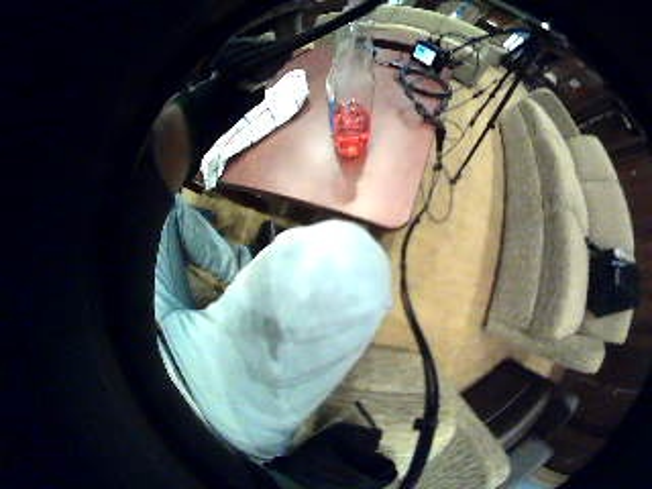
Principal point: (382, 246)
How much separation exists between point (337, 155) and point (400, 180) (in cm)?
11.1

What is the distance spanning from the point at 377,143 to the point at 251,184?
239mm

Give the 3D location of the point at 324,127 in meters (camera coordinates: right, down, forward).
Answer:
(-0.103, -0.215, 0.238)

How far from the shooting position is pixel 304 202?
0.777 ft

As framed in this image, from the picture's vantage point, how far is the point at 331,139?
9.37 inches

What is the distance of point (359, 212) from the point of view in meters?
0.24

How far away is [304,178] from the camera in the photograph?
0.772 ft

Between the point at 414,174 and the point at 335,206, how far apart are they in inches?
5.22

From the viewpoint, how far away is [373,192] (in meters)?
0.24

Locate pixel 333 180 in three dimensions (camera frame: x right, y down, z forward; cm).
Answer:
(-7.6, -10.2, 23.8)

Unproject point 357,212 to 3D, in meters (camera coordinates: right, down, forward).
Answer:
(-0.036, -0.049, 0.238)

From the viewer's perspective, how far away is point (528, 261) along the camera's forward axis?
606mm

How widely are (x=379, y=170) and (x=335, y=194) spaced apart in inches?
3.09

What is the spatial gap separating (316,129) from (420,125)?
0.19 metres

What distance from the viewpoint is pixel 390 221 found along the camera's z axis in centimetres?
24.1

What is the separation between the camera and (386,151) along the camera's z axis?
245 millimetres

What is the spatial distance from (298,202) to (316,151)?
0.301 feet

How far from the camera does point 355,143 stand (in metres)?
0.21
